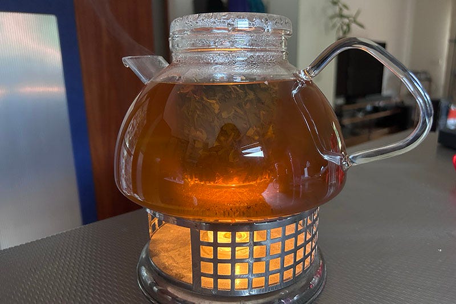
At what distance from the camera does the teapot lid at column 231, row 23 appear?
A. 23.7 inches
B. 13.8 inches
B
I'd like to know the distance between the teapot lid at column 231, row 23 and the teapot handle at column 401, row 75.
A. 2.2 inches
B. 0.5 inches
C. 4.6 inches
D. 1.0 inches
C
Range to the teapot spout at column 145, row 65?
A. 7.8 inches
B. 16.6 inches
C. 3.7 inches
B
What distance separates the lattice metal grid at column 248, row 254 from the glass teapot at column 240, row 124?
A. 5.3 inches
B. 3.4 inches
B
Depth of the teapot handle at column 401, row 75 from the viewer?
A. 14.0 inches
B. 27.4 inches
A
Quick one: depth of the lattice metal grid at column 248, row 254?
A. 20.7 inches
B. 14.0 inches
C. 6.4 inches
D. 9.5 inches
B
